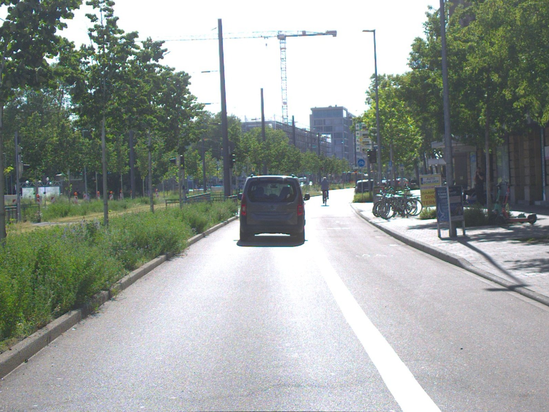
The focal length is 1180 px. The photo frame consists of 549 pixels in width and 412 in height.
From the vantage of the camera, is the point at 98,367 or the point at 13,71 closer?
the point at 98,367

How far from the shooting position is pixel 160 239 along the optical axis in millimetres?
23898

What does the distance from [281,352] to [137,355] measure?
1.32m

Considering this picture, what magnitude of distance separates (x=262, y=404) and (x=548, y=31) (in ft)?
60.2

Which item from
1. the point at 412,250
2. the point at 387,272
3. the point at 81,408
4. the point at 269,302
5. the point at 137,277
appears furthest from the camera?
the point at 412,250

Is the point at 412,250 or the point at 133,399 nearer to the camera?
the point at 133,399

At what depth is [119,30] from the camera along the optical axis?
82.8 ft

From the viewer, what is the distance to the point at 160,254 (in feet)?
76.3

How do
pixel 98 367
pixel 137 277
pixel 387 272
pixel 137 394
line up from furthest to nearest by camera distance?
pixel 387 272, pixel 137 277, pixel 98 367, pixel 137 394

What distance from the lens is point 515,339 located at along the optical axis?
37.9 feet

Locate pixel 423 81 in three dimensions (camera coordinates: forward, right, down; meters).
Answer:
(41.99, 5.34, -4.40)

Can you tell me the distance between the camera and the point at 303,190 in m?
31.3

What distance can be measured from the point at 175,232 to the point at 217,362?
1450cm

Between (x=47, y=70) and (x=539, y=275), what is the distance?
816 cm

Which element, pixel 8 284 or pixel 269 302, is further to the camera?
pixel 269 302

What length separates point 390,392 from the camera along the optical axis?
874 cm

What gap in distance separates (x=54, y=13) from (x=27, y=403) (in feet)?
25.2

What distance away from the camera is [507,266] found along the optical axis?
19.9 m

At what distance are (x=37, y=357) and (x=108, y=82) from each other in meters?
15.8

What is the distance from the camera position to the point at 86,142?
257 ft

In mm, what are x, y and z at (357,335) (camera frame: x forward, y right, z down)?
(11927, 838, 1305)

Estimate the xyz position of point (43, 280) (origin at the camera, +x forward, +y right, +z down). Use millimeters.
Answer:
(11879, -2332, 750)

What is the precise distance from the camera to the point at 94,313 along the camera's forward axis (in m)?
13.7
